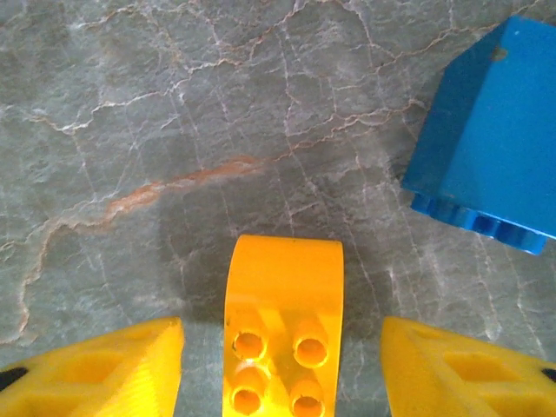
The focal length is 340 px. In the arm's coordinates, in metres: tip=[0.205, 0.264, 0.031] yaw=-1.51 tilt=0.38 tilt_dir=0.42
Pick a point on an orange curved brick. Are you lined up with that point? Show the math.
Orange curved brick: pixel (282, 330)
Where the gripper would land: (282, 333)
Error right in the image ≈ 0.001 m
Error up in the image ≈ 0.003 m
Image right, in the arm's axes = (cos(yaw), sin(yaw)) = (cos(-1.51), sin(-1.51)) = (0.061, -0.998)
Image up, in the arm's axes = (-sin(yaw), cos(yaw)) = (0.998, 0.061)
Move = error right × image right + error up × image up = 0.001 × (0.061, -0.998) + 0.003 × (0.998, 0.061) = (0.003, -0.001) m
Goal = tip + move = (0.205, 0.264) + (0.003, -0.001) = (0.208, 0.263) m
Length of the move = √(0.003² + (-0.001)²) = 0.003 m
Lined up (within 0.02 m)? 0.003 < 0.02, so yes
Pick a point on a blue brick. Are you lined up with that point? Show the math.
Blue brick: pixel (491, 174)
Where the gripper would land: (282, 333)
Error right in the image ≈ 0.046 m
Error up in the image ≈ 0.044 m
Image right, in the arm's axes = (cos(yaw), sin(yaw)) = (cos(-1.51), sin(-1.51)) = (0.061, -0.998)
Image up, in the arm's axes = (-sin(yaw), cos(yaw)) = (0.998, 0.061)
Move = error right × image right + error up × image up = 0.046 × (0.061, -0.998) + 0.044 × (0.998, 0.061) = (0.047, -0.043) m
Goal = tip + move = (0.205, 0.264) + (0.047, -0.043) = (0.252, 0.221) m
Length of the move = √(0.047² + (-0.043)²) = 0.064 m
Lined up (within 0.02 m)? 0.064 ≥ 0.02, so no
